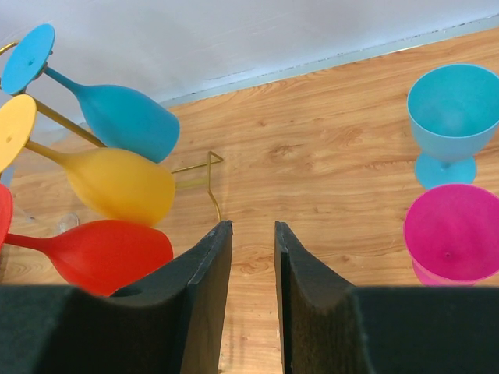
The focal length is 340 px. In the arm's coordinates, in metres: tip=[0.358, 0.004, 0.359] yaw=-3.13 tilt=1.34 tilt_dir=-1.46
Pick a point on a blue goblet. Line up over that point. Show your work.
Blue goblet: at (458, 99)
Going straight down, the gripper lands at: (357, 306)
Error right in the picture ≈ 0.144 m
Error up in the picture ≈ 0.191 m
Picture right, in the arm's axes = (cos(yaw), sin(yaw)) = (cos(-3.13), sin(-3.13)) = (-1.000, -0.012)
Picture up, in the arm's axes = (-sin(yaw), cos(yaw)) = (0.012, -1.000)
Move = error right × picture right + error up × picture up = 0.144 × (-1.000, -0.012) + 0.191 × (0.012, -1.000) = (-0.142, -0.193) m
New position = tip + move = (0.358, 0.004) + (-0.142, -0.193) = (0.216, -0.189) m
Distance to move = √((-0.142)² + (-0.193)²) = 0.240 m
Lined up before the move (within 0.02 m)? 0.240 ≥ 0.02, so no
